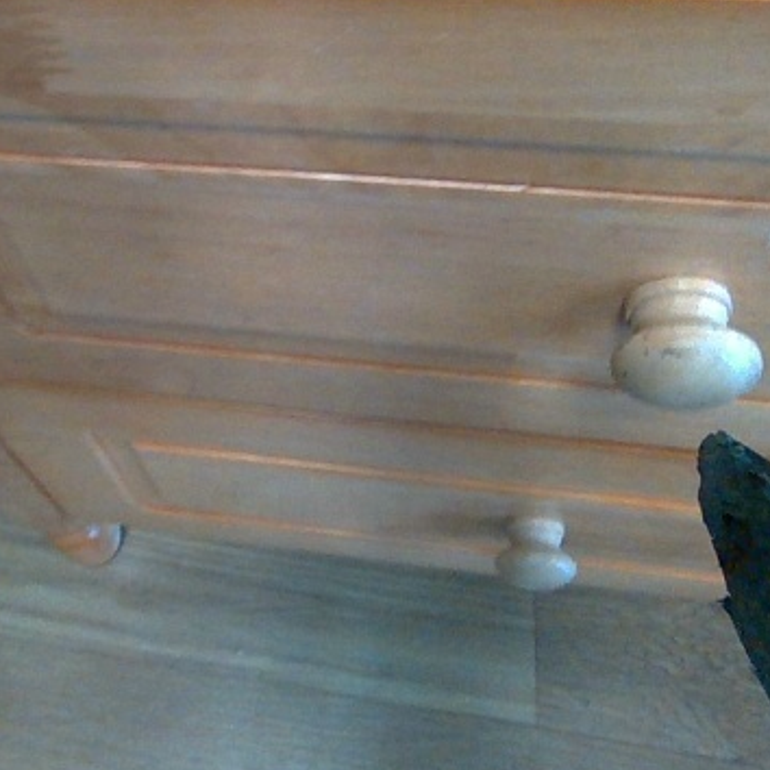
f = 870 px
am I lined up on the round knob seen at <684, 362> to within 49 millimeters
True or false?
false
What's the vertical misalignment between the gripper heading and the wooden leg seen at <94, 542>, seen in the wrist cam (mm)?
279 millimeters down
Can you confirm the wooden leg seen at <94, 542> lies to the right of the end effector? True or false?
false
Guess how far the round knob seen at <684, 362> is from the lens. Measure in mm.
148 millimeters
